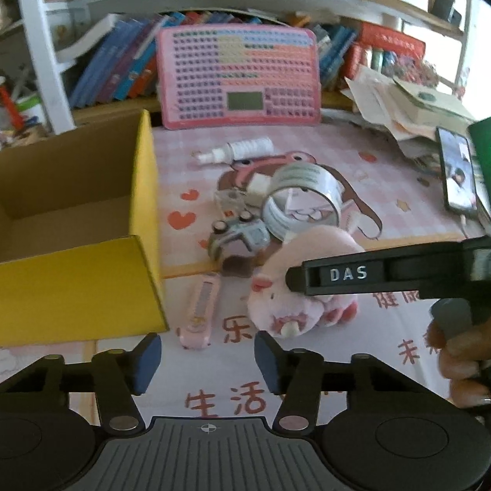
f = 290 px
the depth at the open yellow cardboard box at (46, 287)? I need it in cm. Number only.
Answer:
17.6
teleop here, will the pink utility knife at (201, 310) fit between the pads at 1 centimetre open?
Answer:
no
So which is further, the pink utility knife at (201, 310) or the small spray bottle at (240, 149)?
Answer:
small spray bottle
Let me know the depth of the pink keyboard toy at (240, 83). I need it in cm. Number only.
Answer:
47.1
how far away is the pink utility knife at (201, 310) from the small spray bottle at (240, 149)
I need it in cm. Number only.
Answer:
26.1
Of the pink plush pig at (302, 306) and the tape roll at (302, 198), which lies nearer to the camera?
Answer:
pink plush pig
